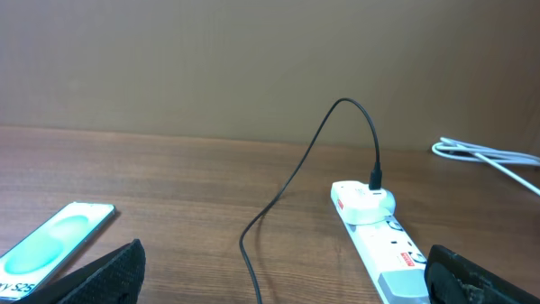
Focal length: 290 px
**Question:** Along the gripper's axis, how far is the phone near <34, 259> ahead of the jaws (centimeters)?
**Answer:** Still 15.6 centimeters.

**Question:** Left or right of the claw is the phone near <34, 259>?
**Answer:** My answer: left.

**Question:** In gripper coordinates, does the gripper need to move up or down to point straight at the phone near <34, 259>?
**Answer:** Shift down.

